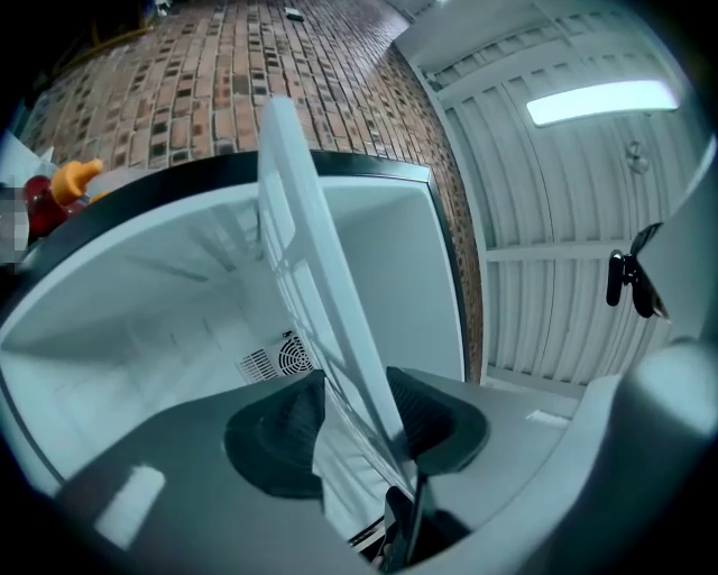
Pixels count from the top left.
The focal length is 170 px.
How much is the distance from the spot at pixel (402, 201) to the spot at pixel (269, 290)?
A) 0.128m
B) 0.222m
B)
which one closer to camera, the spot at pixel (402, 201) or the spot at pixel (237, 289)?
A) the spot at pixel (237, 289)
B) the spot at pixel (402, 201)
B)
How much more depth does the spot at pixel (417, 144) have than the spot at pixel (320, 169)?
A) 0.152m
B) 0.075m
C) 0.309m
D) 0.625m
D)
